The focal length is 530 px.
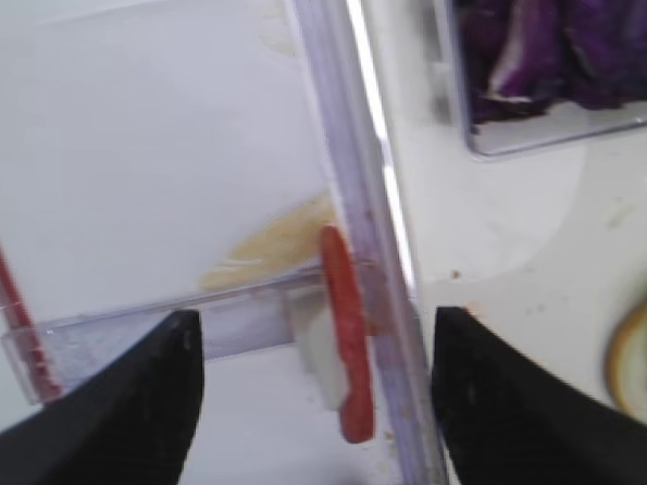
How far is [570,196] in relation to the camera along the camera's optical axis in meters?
0.248

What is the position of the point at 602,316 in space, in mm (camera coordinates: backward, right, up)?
(-269, 138, -37)

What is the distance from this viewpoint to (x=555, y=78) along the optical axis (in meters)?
0.205

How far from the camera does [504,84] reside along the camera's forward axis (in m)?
0.202

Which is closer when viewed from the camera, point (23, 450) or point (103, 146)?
point (23, 450)

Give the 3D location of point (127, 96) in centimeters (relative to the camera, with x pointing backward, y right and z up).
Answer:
(-22.2, -8.2, 6.1)

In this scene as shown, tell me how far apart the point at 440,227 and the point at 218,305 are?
112mm

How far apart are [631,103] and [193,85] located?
0.175m

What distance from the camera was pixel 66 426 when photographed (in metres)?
0.072

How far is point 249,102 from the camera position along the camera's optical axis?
22.6cm

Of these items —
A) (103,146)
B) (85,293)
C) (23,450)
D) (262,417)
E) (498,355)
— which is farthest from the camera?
(262,417)

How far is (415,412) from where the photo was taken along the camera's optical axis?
0.282m

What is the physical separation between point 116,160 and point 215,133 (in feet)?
0.147

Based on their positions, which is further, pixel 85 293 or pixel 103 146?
pixel 85 293

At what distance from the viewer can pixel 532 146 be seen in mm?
239

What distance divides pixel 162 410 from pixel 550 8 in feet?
0.602

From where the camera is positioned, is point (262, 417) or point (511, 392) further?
point (262, 417)

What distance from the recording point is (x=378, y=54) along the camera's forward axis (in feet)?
0.729

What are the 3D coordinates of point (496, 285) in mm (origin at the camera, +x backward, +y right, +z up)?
(-260, 83, -21)

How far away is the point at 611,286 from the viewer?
0.264 meters

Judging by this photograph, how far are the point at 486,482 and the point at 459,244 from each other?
0.554 feet

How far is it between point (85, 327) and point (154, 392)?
0.187m

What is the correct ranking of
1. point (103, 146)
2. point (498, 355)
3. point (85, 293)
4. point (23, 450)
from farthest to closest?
1. point (85, 293)
2. point (103, 146)
3. point (498, 355)
4. point (23, 450)
